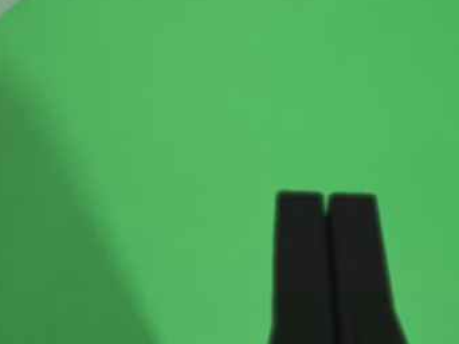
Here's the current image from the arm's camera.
* **distance from fingertips to pixel (x=350, y=136) (inches):** 2
* **fingertips to pixel (x=448, y=110) along approach axis (inches):** 2
